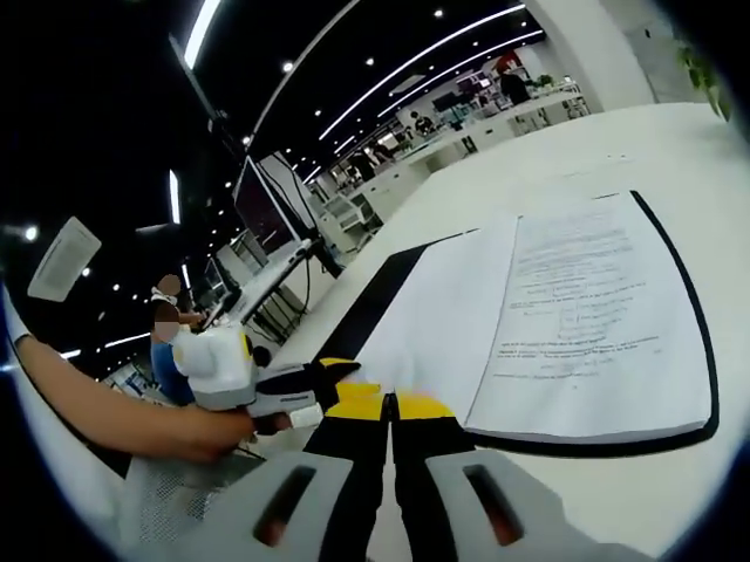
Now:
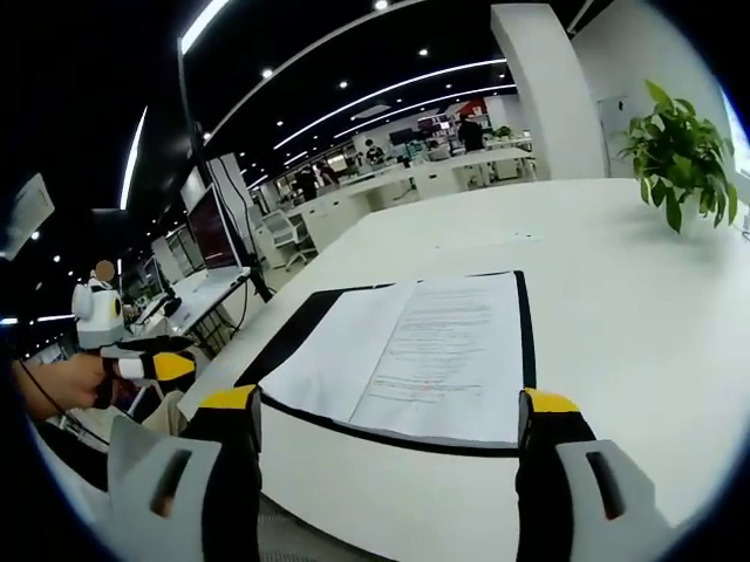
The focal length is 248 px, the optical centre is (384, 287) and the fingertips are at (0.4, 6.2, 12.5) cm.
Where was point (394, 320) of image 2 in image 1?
[506, 262]
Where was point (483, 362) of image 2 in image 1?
[648, 301]
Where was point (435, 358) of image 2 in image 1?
[580, 305]
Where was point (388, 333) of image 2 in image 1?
[502, 280]
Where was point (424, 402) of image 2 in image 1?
[584, 376]
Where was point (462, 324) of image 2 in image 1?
[600, 255]
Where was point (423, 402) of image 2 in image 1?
[583, 376]
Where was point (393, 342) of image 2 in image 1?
[512, 292]
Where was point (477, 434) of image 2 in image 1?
[670, 415]
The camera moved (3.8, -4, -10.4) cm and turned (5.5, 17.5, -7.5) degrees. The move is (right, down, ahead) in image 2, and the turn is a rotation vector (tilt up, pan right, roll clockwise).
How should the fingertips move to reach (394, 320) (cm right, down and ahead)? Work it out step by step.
In image 1: (506, 262)
Lens distortion: too large to triangulate
Depth by eye: about 39.1 cm
Right of the camera = (x - centre x) * depth / focal length = (394 - 384) * 39.1 / 248 = 1.6 cm
Down from the camera = (y - centre y) * depth / focal length = (320 - 287) * 39.1 / 248 = 5.2 cm
Offset = (right, down, depth) - fingertips = (1.6, 5.2, 39.1) - (0.4, 6.2, 12.5) = (1.2, -1.0, 26.6) cm
Would closing now pinch that exact spot? no
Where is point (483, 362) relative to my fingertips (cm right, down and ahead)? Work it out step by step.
In image 1: (648, 301)
Lens distortion: too large to triangulate
Depth by eye: about 25.7 cm
Right of the camera: about 11.2 cm
Down from the camera: about 8.6 cm
Offset = (right, down, depth) - fingertips = (11.2, 8.6, 25.7) - (0.4, 6.2, 12.5) = (10.8, 2.4, 13.2) cm
Would closing now pinch that exact spot? no
